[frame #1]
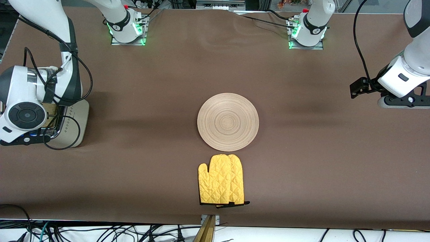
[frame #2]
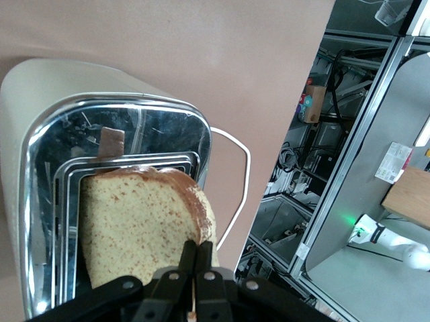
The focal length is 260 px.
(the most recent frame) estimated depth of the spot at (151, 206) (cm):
17
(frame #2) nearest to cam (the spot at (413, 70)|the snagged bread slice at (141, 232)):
snagged bread slice at (141, 232)
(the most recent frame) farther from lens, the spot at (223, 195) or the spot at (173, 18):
spot at (223, 195)
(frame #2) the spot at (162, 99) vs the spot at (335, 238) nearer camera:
spot at (162, 99)
